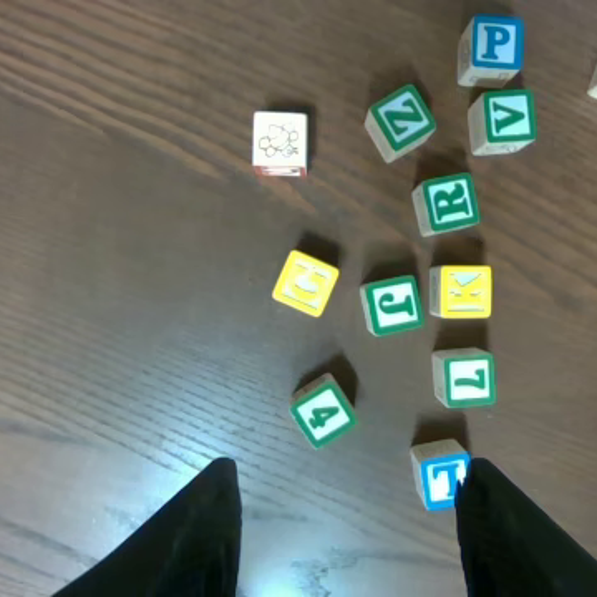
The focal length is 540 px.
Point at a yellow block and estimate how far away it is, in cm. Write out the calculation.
Pixel: (302, 287)
Edge pixels: (280, 273), (329, 294)
Apparent size = √((329 - 280)² + (294 - 273)²) = 53 px
True size ≈ 3.0 cm
Depth = focal length · true size / apparent size = 540 · 3.0 / 53 = 30.6 cm
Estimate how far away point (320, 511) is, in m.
0.34
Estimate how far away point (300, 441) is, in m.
0.34
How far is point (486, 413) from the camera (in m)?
0.35
